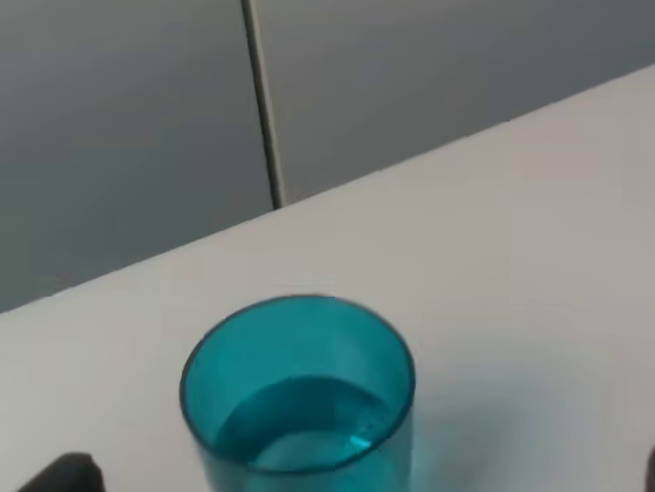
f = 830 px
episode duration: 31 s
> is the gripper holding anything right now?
No, the gripper doesn't appear to be holding anything.
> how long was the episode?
31 seconds
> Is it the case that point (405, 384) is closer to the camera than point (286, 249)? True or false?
true
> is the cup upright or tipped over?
upright
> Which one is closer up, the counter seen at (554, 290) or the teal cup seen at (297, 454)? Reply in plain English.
I'd say the teal cup.
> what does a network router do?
It forwards data packets between different networks.
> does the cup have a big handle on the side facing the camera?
No handle is visible on the cup, just a plain round side.
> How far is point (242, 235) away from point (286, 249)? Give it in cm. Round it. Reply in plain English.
Just about 3 centimetres.
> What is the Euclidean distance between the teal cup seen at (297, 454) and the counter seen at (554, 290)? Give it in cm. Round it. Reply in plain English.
Roughly 16 centimetres.
